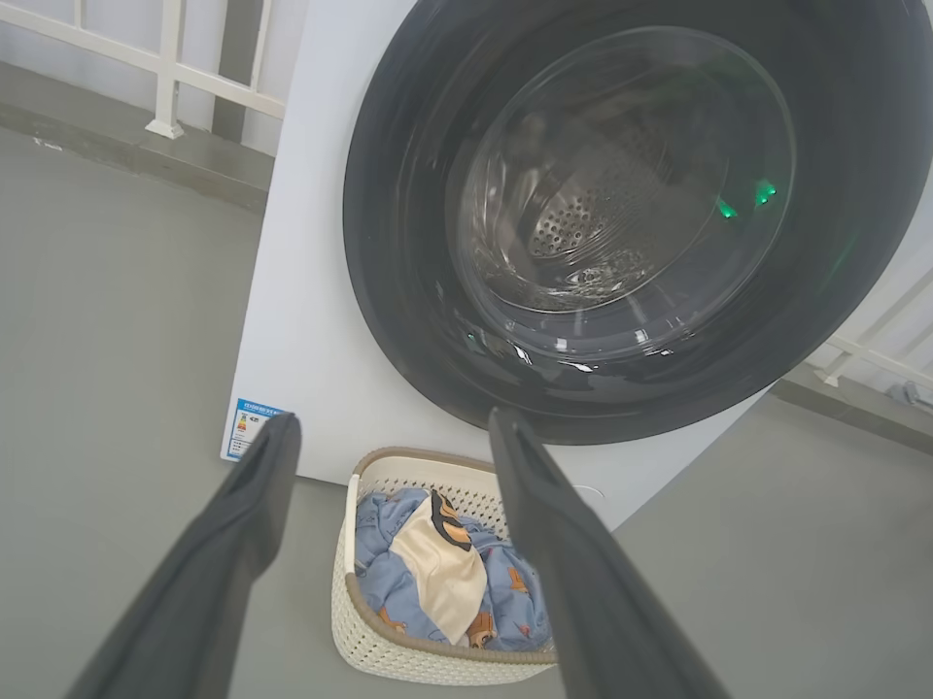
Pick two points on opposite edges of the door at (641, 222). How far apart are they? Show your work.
True size ≈ 45.7 cm
Endpoints: (343, 222), (910, 222)
Apparent size = 910 − 343 = 567 px
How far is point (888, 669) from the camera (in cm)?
74.7
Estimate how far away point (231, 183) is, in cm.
108.4
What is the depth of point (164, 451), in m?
0.609
